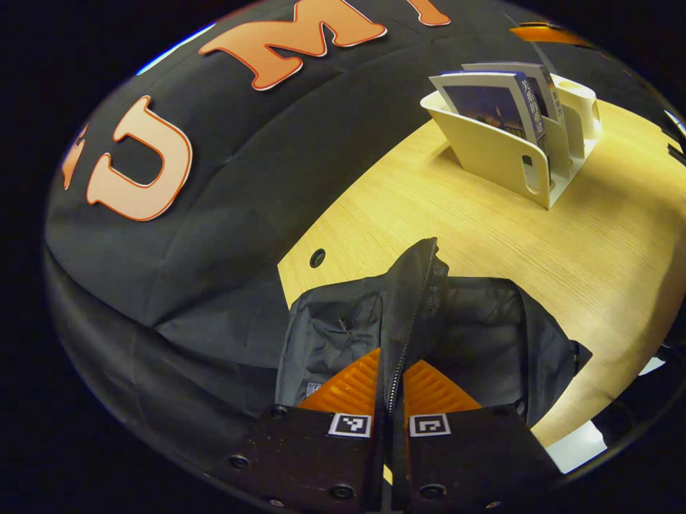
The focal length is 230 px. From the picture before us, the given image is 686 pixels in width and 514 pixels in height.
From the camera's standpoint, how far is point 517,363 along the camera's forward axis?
0.544 feet

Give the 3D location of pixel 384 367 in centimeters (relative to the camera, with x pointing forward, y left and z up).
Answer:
(10.7, -2.0, -6.6)

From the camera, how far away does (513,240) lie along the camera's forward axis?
0.281 metres

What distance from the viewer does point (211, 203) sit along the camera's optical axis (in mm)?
487

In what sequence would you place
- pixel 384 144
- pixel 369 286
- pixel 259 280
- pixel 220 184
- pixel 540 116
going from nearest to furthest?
pixel 540 116, pixel 369 286, pixel 220 184, pixel 384 144, pixel 259 280

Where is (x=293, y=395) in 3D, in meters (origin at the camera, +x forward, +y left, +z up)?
(0.302, 0.092, -0.250)

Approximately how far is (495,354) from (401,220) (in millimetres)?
345

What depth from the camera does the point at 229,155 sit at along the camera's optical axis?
430mm

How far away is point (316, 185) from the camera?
0.594 m

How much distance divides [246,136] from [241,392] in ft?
2.623

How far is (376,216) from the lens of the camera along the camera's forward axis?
20.15 inches

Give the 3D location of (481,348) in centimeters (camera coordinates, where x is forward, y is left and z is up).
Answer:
(20.0, -14.9, -11.7)

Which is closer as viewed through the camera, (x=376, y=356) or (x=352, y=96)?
(x=376, y=356)

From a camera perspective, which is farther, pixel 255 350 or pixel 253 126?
pixel 255 350

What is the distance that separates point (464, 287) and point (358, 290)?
17.9 centimetres

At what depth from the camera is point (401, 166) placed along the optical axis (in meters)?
0.538

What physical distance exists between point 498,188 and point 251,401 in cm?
90.1

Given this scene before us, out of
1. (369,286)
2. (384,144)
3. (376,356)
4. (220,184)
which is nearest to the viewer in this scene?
(376,356)

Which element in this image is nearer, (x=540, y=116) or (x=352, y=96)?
(x=540, y=116)

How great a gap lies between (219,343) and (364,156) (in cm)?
82.7

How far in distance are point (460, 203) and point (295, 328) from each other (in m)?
0.402

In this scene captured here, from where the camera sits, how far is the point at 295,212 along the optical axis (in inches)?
24.45

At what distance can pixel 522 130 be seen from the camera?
0.621ft
